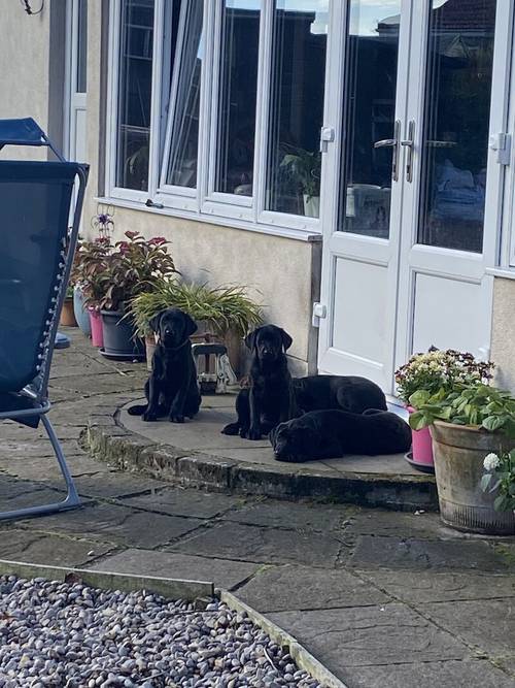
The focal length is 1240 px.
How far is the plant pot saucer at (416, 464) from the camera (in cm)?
499.6
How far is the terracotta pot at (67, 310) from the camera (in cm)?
909.4
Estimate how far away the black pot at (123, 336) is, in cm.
773.8
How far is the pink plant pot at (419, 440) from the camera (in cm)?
499.6
